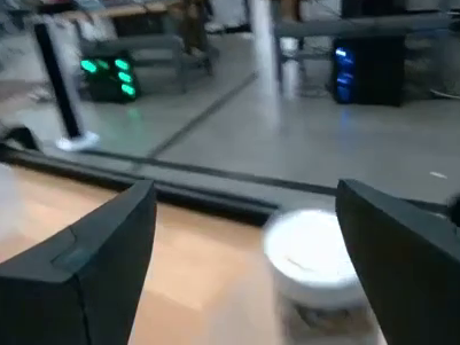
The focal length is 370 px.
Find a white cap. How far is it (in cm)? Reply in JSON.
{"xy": [314, 274], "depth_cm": 15.5}
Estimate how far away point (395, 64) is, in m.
2.660
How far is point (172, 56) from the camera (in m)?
3.865
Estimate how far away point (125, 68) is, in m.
3.854
